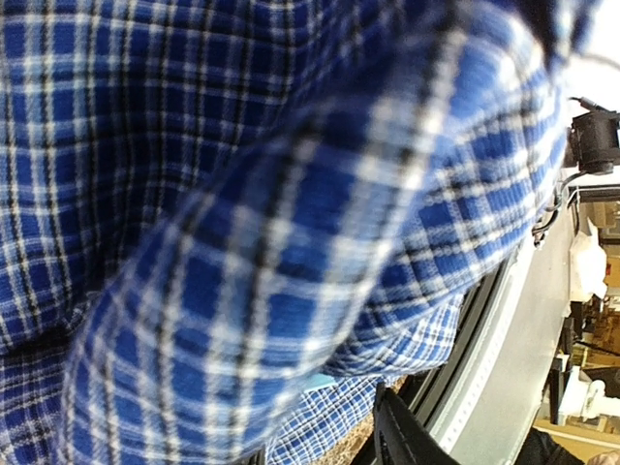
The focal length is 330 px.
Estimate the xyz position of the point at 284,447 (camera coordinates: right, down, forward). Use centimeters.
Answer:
(-1.1, 11.3, 14.8)

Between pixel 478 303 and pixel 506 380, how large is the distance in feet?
0.597

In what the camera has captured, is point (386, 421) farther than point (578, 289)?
No

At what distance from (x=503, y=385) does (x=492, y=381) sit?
0.168 ft

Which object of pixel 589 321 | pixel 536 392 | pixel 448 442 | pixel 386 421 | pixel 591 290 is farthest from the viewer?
pixel 589 321

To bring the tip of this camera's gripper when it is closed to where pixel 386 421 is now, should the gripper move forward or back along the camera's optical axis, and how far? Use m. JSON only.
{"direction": "back", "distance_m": 0.020}

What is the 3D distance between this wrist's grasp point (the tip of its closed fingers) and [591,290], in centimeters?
84.4

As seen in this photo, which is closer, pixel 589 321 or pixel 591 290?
pixel 591 290

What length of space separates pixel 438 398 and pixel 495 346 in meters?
0.122

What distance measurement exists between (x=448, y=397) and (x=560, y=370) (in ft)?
1.877

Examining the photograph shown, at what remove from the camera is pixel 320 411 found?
6.39 inches

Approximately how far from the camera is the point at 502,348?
341 mm

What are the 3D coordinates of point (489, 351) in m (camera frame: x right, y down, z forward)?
(0.205, 0.135, 0.315)

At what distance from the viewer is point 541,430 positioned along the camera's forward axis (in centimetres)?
65.5

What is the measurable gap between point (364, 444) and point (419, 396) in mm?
63

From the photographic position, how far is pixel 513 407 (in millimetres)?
407

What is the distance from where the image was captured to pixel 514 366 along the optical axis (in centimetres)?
38.1

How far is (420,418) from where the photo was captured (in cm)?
24.0

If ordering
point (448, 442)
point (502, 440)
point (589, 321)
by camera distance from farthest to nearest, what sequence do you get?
point (589, 321)
point (502, 440)
point (448, 442)

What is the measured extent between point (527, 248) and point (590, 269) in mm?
405

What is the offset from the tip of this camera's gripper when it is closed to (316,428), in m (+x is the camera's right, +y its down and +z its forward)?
(0.003, 0.054, 0.067)

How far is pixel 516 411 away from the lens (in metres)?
0.423

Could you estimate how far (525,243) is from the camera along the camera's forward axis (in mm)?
382

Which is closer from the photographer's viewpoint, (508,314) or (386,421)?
(386,421)

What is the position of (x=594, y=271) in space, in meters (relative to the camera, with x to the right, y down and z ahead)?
(0.674, 0.097, 0.567)

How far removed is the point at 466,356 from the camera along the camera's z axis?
0.281 meters
